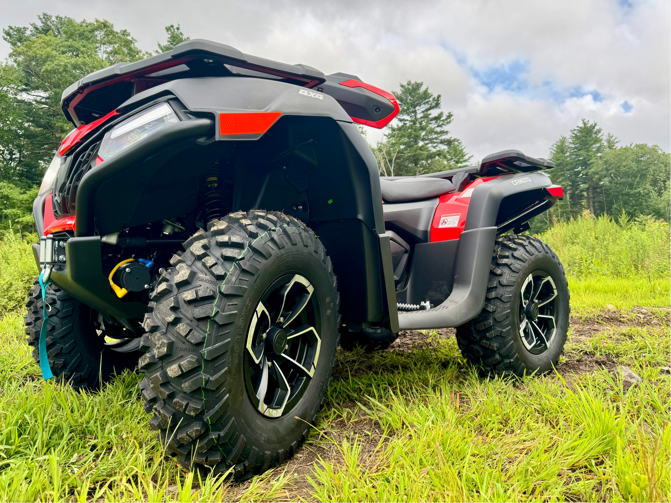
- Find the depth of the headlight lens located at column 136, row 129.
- ~1191 millimeters
